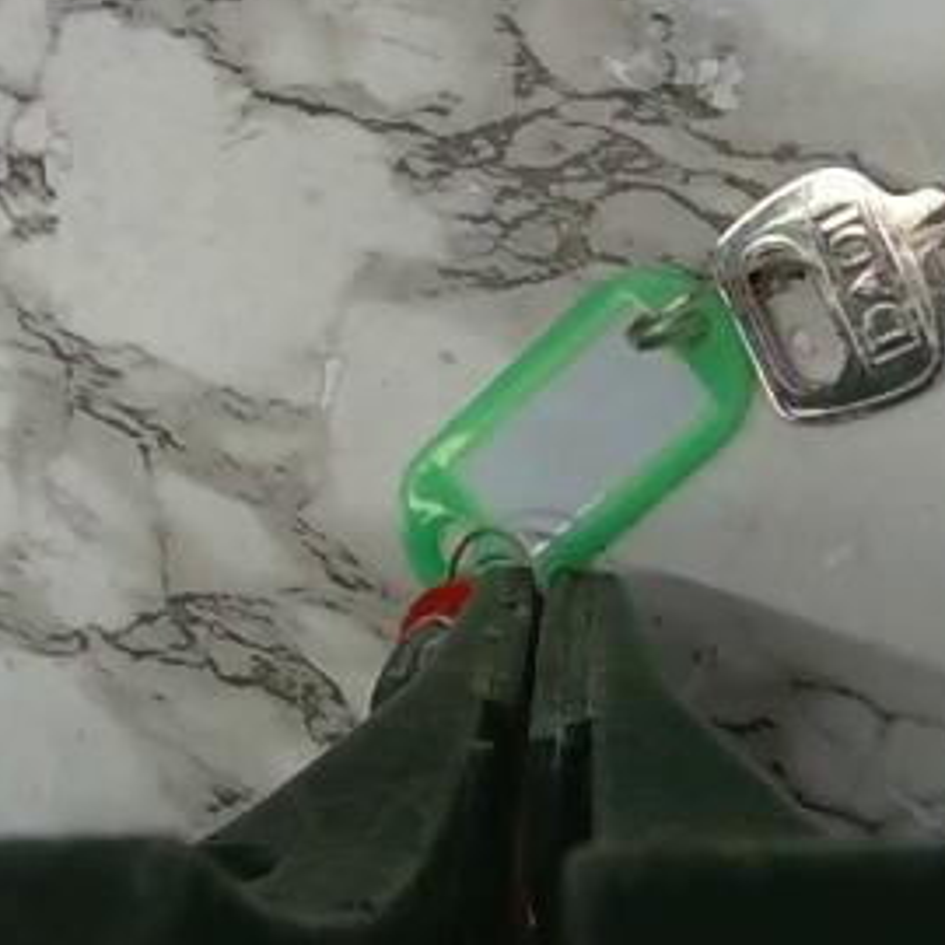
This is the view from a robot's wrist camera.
### Does a 0.01 metres opening suffice to grasp the green key across its width? (yes/no)
no

### Work out how far the green key is from the camera's viewpoint.
0.152 metres

